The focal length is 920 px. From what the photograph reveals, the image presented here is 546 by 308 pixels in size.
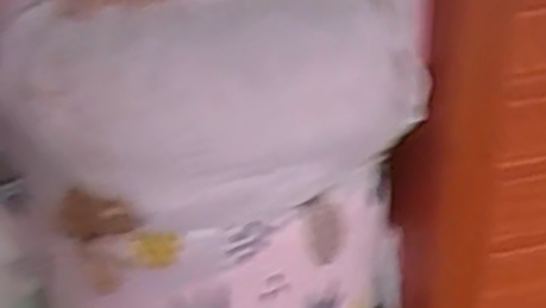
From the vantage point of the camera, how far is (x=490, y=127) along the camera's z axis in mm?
1260

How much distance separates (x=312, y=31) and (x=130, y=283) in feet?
1.267

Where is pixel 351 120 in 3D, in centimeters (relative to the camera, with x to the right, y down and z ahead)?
(9.9, -4.2, 115.9)

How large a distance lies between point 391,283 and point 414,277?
112 millimetres

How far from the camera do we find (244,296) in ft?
3.861

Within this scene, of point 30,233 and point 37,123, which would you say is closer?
point 37,123

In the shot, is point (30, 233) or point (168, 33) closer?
point (168, 33)

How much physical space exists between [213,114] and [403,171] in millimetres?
330

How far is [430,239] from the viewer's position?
135.5cm

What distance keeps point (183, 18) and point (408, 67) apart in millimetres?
301

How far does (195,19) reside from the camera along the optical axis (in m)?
1.091

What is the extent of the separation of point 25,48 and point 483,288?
0.761 metres

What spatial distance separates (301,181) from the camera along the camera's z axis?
113.9cm

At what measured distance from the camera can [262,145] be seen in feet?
3.653

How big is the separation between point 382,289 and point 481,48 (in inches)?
18.97

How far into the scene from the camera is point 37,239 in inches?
51.74

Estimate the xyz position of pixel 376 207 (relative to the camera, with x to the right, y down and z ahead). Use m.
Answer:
(0.146, 0.075, 1.289)

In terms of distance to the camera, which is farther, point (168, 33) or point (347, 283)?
point (347, 283)

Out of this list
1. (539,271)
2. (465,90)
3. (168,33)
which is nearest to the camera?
(168,33)

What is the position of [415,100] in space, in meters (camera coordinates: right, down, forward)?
(0.189, -0.071, 1.218)

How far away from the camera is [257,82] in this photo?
1.112m

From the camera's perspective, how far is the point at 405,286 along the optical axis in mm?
1420

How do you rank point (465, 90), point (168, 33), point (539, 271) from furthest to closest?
point (539, 271)
point (465, 90)
point (168, 33)
